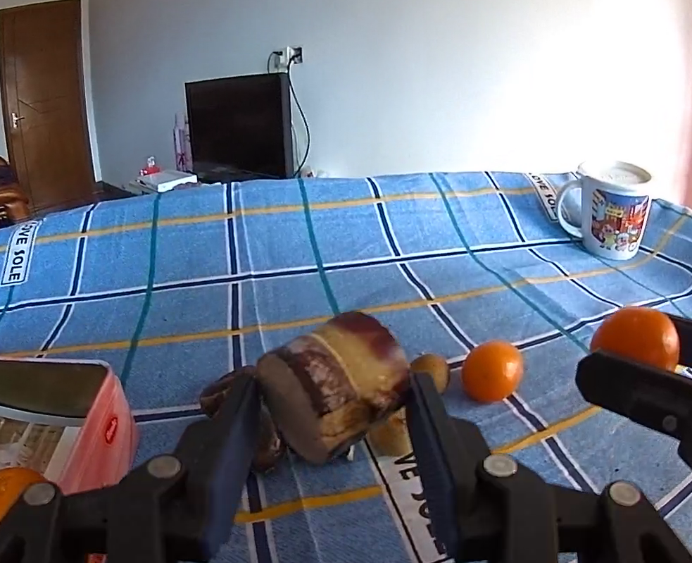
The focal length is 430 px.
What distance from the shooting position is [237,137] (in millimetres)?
1772

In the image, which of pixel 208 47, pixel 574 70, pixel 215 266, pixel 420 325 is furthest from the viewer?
pixel 208 47

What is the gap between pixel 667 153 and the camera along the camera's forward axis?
883 millimetres

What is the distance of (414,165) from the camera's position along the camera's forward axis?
56.92 inches

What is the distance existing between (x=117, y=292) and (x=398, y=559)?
0.316 meters

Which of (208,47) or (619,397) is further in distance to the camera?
(208,47)

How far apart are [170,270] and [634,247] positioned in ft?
1.639

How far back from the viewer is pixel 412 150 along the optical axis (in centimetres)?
142.6

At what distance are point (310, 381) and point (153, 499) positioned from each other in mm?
47

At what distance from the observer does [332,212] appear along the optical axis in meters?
0.435

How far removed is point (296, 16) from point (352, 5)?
0.305 meters

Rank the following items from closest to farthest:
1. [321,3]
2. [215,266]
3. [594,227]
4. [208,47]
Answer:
[215,266] → [594,227] → [321,3] → [208,47]

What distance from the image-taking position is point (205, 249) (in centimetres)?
38.7

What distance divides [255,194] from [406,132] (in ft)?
3.646

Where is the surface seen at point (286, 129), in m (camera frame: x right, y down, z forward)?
(-0.226, -0.580, 1.562)

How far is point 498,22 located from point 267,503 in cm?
132.3

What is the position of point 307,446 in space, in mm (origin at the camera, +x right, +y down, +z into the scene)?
(-9, 41, 102)

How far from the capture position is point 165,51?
228.4 cm

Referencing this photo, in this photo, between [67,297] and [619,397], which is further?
[67,297]

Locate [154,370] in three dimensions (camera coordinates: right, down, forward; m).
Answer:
(-0.124, 0.059, 0.257)

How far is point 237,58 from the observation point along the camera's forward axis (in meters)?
1.857

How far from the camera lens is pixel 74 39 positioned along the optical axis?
3.093 m

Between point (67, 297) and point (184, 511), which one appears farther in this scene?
point (67, 297)
